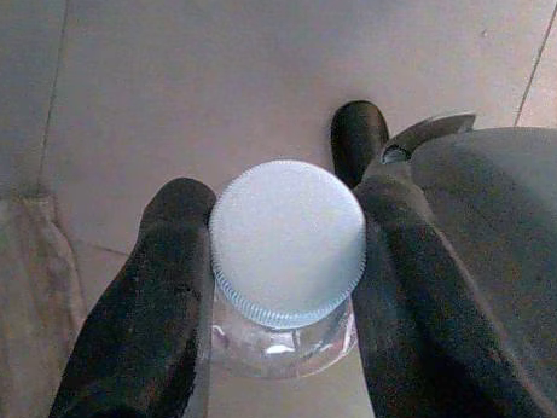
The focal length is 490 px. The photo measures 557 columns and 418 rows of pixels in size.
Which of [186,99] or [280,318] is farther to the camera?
[186,99]

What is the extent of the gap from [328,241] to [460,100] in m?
0.572

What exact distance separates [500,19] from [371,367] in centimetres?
60.3

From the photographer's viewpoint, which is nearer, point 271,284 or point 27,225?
point 271,284

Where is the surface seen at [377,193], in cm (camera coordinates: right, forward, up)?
(1.8, 9.4, 0.3)

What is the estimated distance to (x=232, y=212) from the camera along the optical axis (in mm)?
85

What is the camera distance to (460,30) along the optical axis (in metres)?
0.583

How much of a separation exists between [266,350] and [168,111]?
54.8 centimetres

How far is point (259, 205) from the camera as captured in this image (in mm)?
86

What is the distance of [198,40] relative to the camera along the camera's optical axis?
58.8 centimetres

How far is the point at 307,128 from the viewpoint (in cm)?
60.6

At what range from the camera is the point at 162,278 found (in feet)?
0.225

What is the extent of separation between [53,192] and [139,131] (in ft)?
0.471

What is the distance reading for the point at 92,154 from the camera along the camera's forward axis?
623 mm

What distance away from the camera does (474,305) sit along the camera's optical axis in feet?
0.214

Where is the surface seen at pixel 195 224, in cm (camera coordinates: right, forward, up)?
(-1.4, 8.3, -0.3)

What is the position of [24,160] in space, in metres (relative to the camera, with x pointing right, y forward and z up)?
(-0.333, 0.623, 0.064)

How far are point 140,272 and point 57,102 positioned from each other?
0.617m

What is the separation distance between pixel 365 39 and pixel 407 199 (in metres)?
0.537

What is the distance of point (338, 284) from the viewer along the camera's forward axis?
0.278 ft
